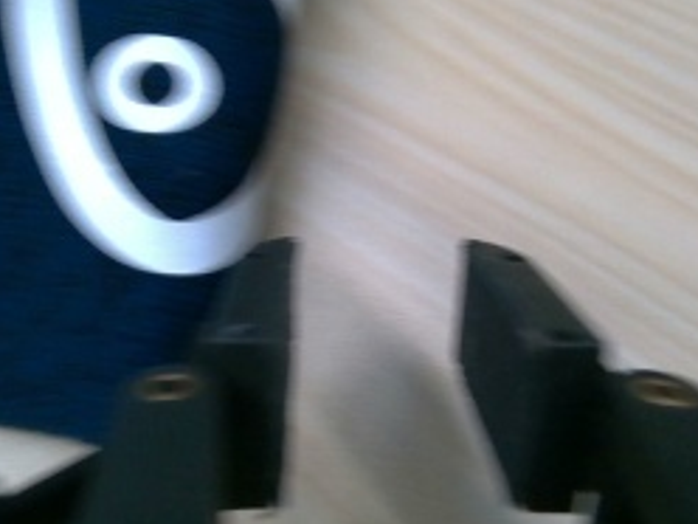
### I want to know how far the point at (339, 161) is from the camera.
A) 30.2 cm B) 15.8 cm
B)

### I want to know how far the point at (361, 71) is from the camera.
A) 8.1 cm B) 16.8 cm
B)

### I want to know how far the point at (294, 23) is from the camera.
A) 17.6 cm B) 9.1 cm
A)

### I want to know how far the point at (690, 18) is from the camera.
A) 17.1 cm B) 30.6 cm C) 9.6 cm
A)

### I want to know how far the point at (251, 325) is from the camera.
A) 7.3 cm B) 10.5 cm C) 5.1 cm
A)

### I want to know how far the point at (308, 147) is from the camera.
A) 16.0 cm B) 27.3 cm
A)

